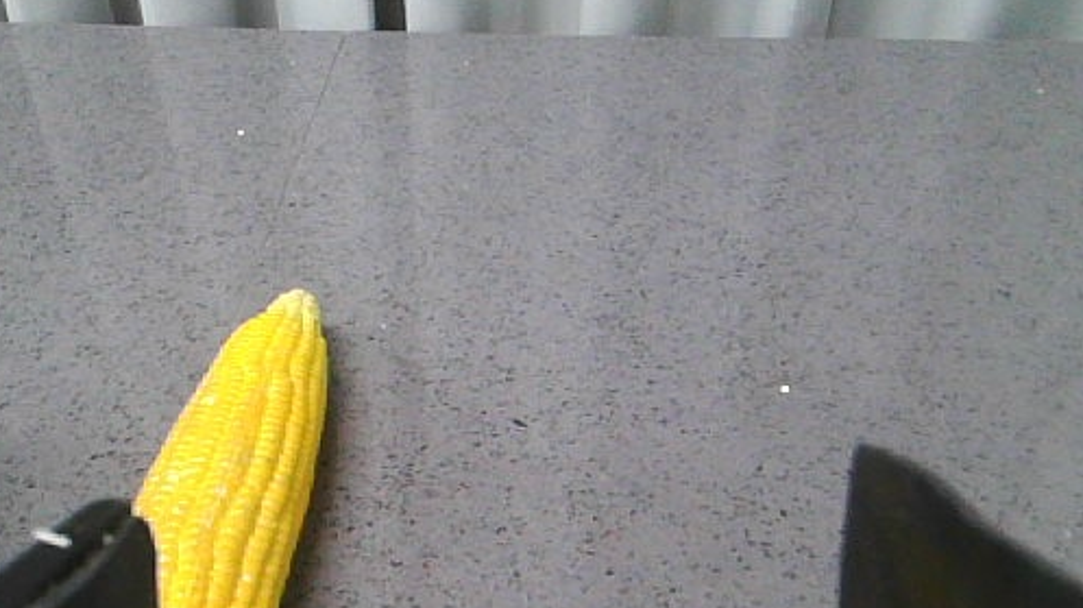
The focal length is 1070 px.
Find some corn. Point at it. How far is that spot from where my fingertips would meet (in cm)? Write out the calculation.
Where the fingertips would meet: pixel (513, 570), depth ≈ 11.7 cm
Corn: pixel (223, 495), depth ≈ 31.7 cm
Ahead = object depth − fingertip depth = 31.7 − 11.7 = 20.0 cm
Right of the fingertips ≈ -8.0 cm
Down from the fingertips ≈ 3.3 cm
Straight-line distance = √(ahead² + right² + down²) = √(20.0² + (-8.0)² + 3.3²) = 21.8 cm
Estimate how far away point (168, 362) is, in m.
0.438
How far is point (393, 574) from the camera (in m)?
0.353
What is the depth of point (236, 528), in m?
0.312
